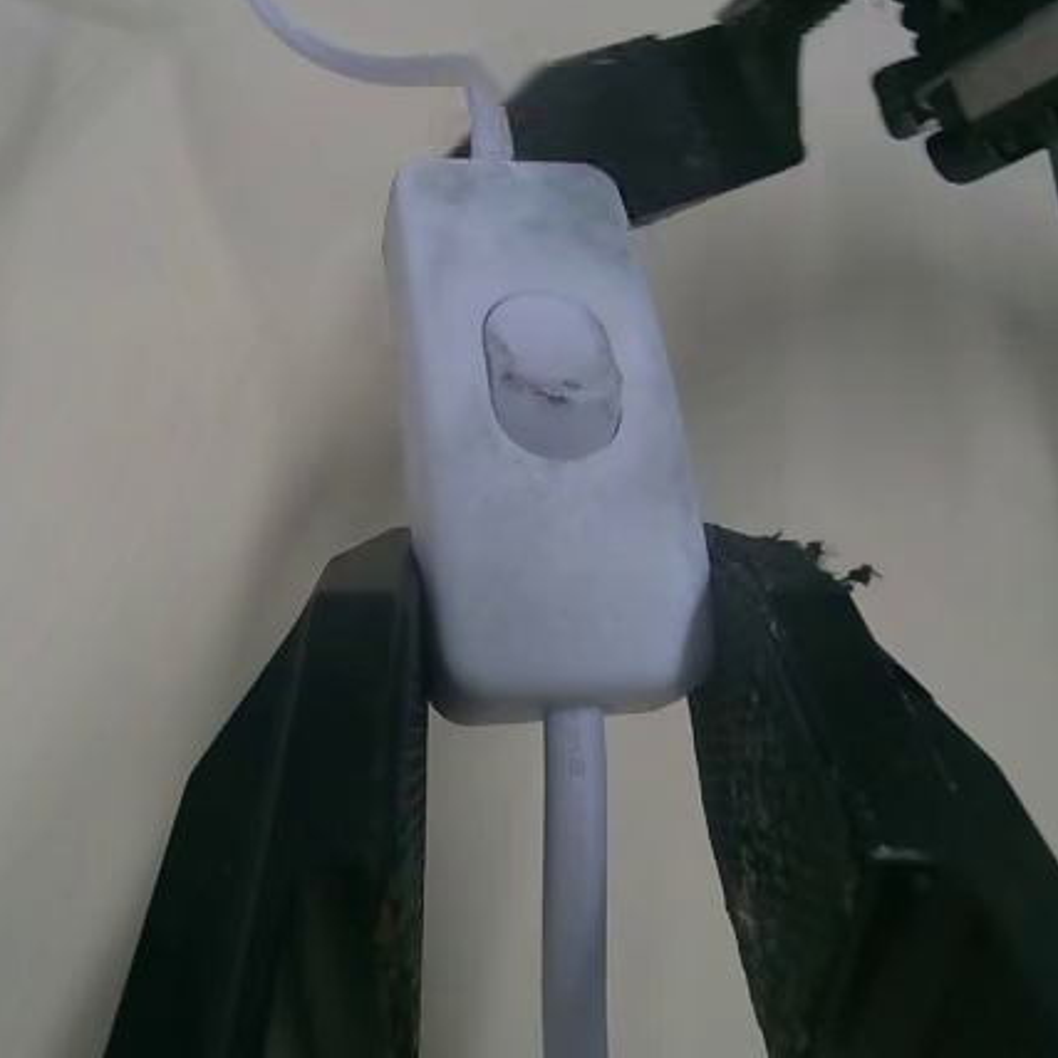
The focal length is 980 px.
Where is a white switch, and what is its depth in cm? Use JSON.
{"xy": [543, 437], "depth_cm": 8.7}
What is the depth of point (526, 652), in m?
0.079
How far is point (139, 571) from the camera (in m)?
0.201
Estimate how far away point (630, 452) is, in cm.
8.8
